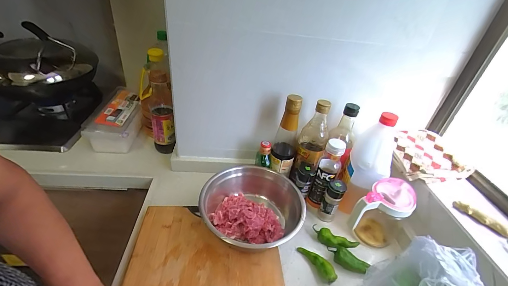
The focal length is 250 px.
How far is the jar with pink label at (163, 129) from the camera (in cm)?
72.5
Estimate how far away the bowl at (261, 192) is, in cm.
53.0
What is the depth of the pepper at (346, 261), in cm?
49.8
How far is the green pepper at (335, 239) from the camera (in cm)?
53.2
